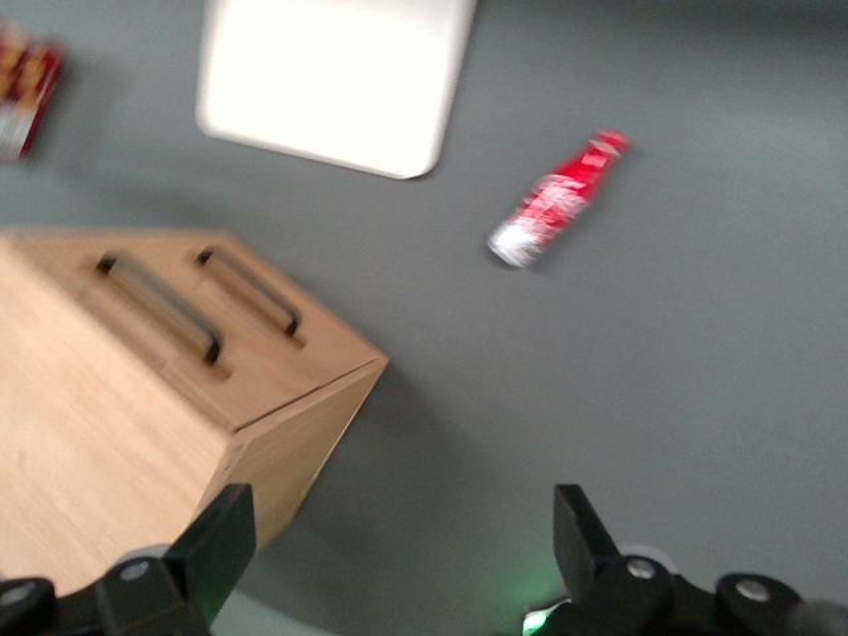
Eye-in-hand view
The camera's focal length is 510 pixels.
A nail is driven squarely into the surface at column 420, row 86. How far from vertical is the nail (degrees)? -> 0
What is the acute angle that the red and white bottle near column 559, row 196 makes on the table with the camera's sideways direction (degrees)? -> 49
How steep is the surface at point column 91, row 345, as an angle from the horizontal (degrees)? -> 3
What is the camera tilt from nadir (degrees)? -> 22
